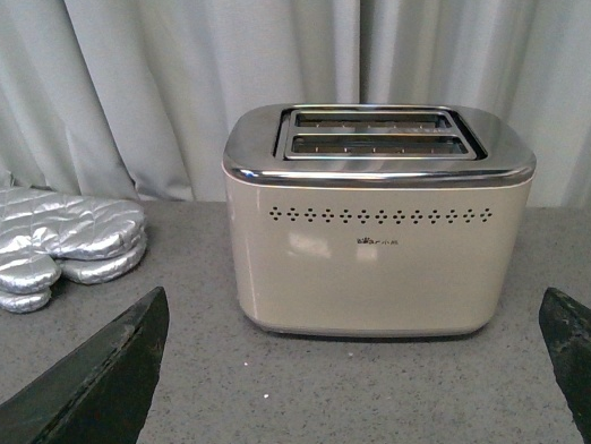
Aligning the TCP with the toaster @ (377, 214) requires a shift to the right.
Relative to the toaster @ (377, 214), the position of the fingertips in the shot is lower.
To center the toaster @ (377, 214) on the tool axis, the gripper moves 4.3cm right and 11.0cm down.
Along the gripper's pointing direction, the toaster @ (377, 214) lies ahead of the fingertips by 21.0cm.
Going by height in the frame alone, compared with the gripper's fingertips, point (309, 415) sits lower.
